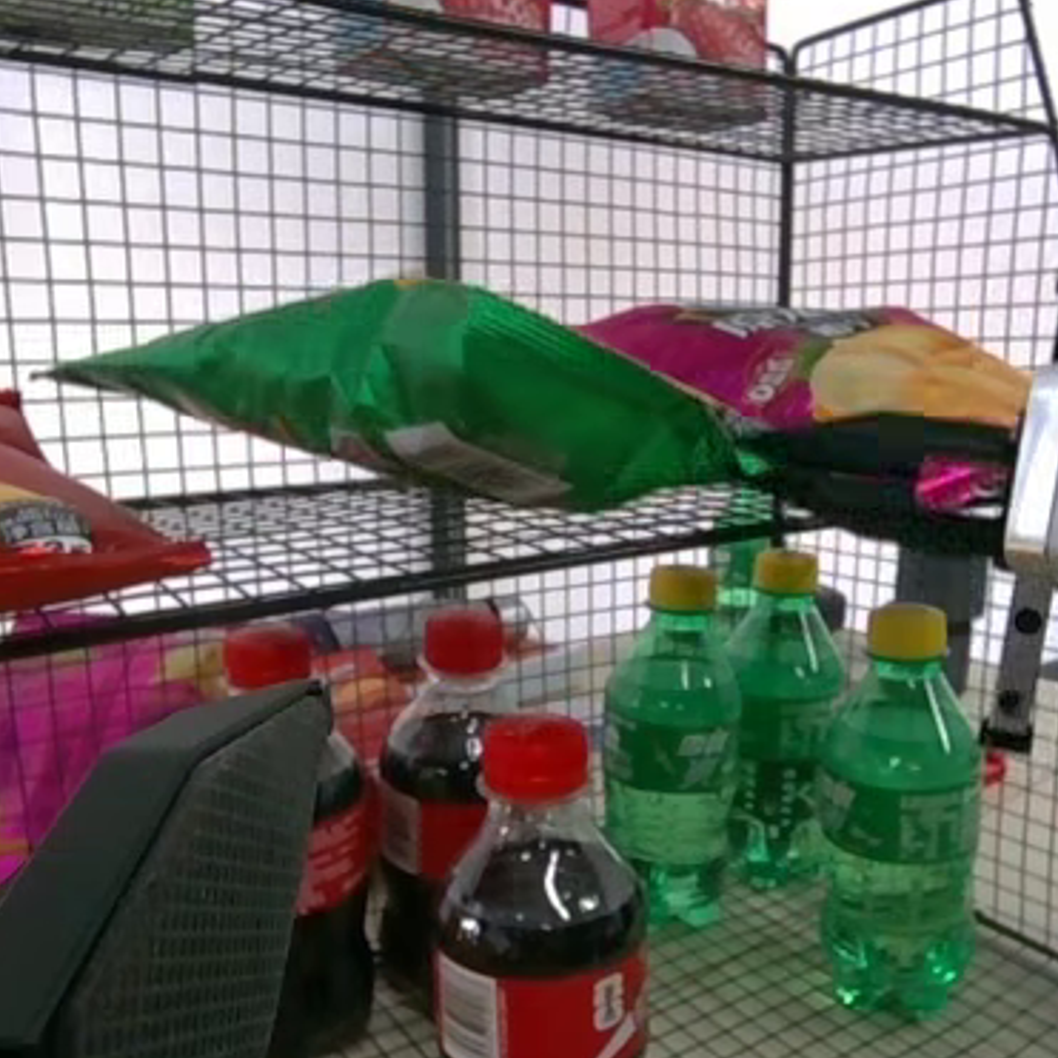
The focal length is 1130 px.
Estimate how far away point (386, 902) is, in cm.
41.2
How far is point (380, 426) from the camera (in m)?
0.270
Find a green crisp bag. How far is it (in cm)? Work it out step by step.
Position in the image: (437, 383)
Edge pixels: (383, 469), (430, 280)
Apparent span = √((430 - 383)² + (469 - 280)²) = 195 px
Actual span ≈ 4.8 cm
Depth = focal length × actual span / apparent span = 1130 × 4.8 / 195 = 27.8 cm
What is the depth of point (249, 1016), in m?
0.083
